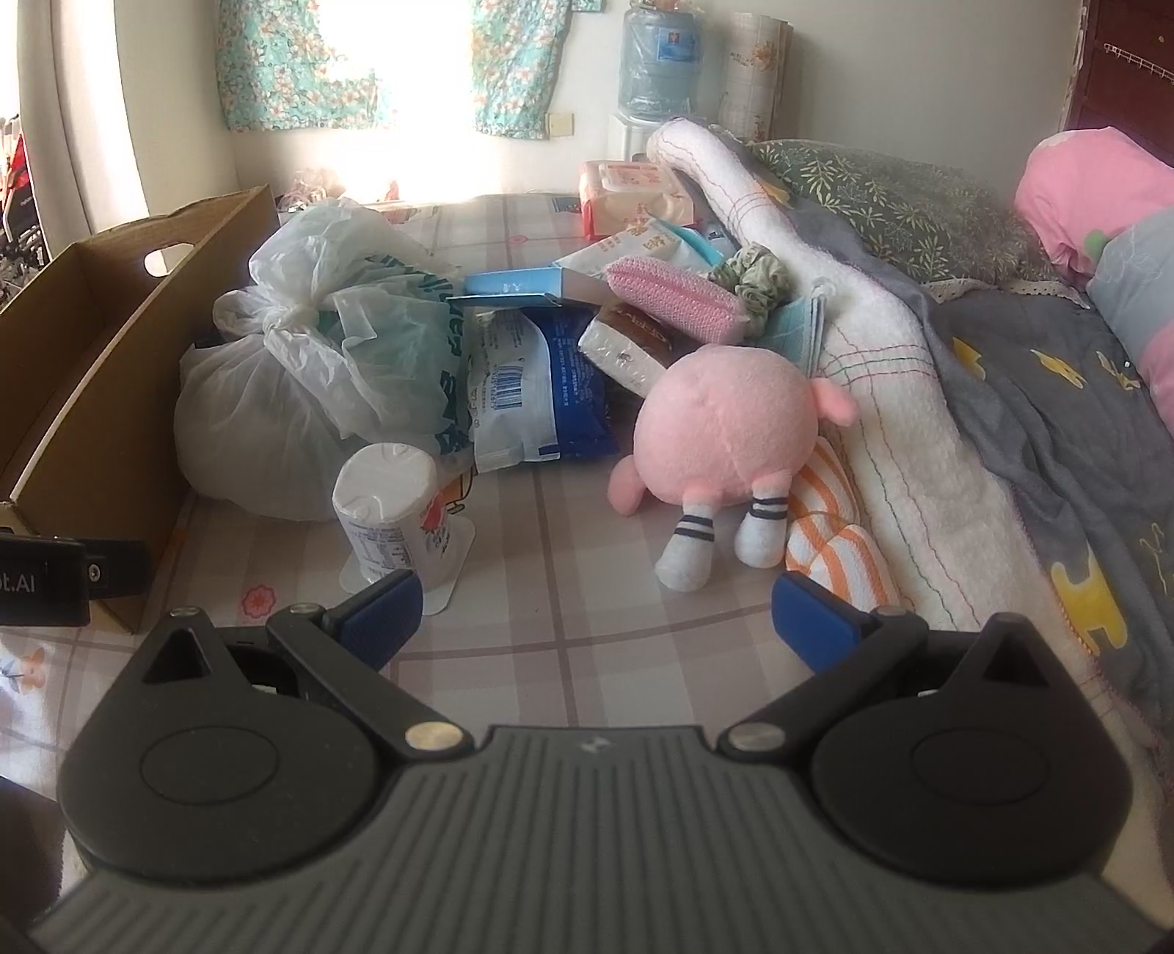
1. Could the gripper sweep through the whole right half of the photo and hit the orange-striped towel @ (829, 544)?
yes
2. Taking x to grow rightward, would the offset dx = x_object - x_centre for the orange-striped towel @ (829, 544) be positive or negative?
positive
